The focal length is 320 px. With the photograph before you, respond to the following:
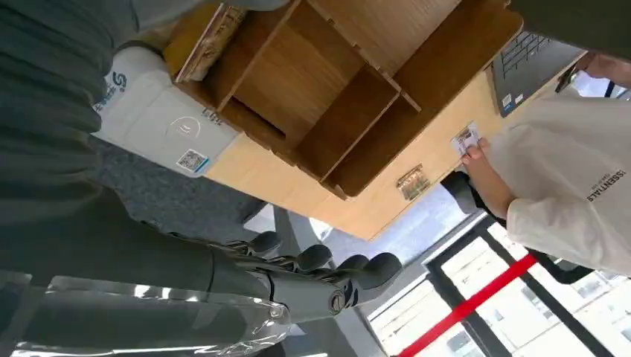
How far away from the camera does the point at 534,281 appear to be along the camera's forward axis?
9.735ft

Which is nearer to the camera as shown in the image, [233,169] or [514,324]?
[233,169]

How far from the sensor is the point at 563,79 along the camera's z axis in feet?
2.325

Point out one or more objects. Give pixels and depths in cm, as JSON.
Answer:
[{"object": "card", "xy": [466, 138], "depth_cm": 58.5}]

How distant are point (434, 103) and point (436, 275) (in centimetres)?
356.7

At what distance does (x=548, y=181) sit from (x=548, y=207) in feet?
0.265

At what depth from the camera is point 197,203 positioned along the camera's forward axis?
145.6 centimetres

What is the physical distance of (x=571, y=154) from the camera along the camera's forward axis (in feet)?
2.755

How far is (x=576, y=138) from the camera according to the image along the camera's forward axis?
84.3 cm

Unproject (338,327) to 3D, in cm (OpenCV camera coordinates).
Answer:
(8.7, 55.7, 121.7)

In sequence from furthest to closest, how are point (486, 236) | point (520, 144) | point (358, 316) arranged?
point (486, 236) > point (358, 316) > point (520, 144)

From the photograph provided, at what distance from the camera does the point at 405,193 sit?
631mm

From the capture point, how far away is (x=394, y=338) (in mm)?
3539

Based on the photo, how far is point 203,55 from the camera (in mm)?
220

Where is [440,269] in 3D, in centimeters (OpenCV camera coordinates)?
(134.2, 95.4, 344.7)

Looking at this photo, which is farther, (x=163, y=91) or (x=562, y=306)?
(x=562, y=306)

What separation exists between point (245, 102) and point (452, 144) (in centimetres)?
42.8

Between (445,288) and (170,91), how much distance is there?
3.631 meters
